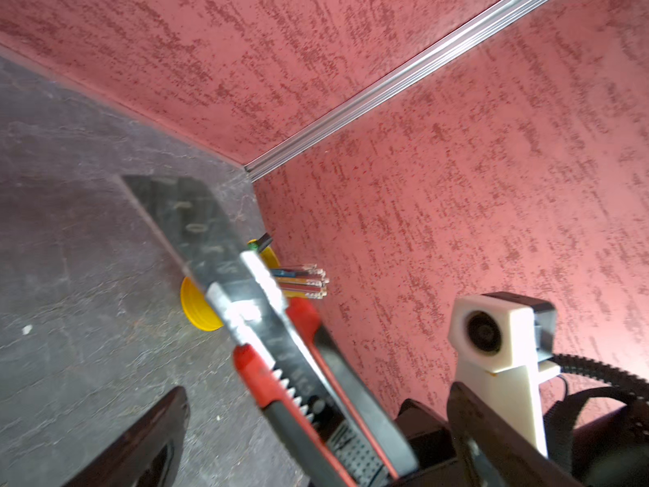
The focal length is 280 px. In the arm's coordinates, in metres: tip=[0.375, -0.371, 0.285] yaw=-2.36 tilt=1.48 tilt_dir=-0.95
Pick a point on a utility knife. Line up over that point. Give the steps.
Utility knife: pixel (268, 338)
Where the gripper would land: (315, 401)
Gap right in the image: about -0.028 m
Gap up in the image: about 0.007 m
Image right, in the arm's axes = (cos(yaw), sin(yaw)) = (cos(-2.36), sin(-2.36)) = (-0.710, -0.704)
Image up, in the arm's axes = (-sin(yaw), cos(yaw)) = (0.704, -0.710)
Move = gap right * image right + gap up * image up = -0.028 * (-0.710, -0.704) + 0.007 * (0.704, -0.710) = (0.025, 0.015) m
Goal = tip + move = (0.375, -0.371) + (0.025, 0.015) = (0.400, -0.356) m
Length of the move = sqrt(0.025^2 + 0.015^2) = 0.029 m
Lined up before moving (within 0.02 m)? 0.029 >= 0.02, so no
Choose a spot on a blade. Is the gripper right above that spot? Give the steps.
Blade: pixel (180, 220)
Where the gripper would land: (315, 401)
Gap right in the image: about -0.069 m
Gap up in the image: about 0.017 m
Image right, in the arm's axes = (cos(yaw), sin(yaw)) = (cos(-2.36), sin(-2.36)) = (-0.710, -0.704)
Image up, in the arm's axes = (-sin(yaw), cos(yaw)) = (0.704, -0.710)
Move = gap right * image right + gap up * image up = -0.069 * (-0.710, -0.704) + 0.017 * (0.704, -0.710) = (0.061, 0.037) m
Goal = tip + move = (0.375, -0.371) + (0.061, 0.037) = (0.436, -0.334) m
Length of the move = sqrt(0.061^2 + 0.037^2) = 0.071 m
Lined up (within 0.02 m)? 0.071 >= 0.02, so no
